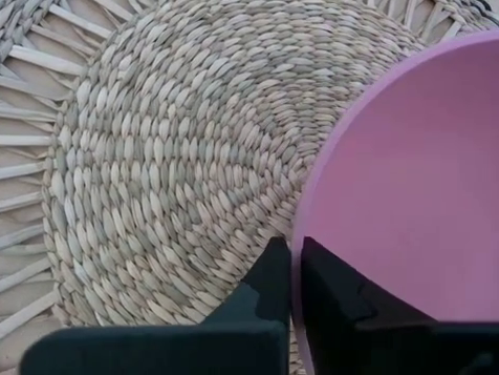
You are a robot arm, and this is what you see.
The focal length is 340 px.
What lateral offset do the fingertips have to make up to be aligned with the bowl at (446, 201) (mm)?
right: 67 mm
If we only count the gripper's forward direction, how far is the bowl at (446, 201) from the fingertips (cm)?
~3 cm
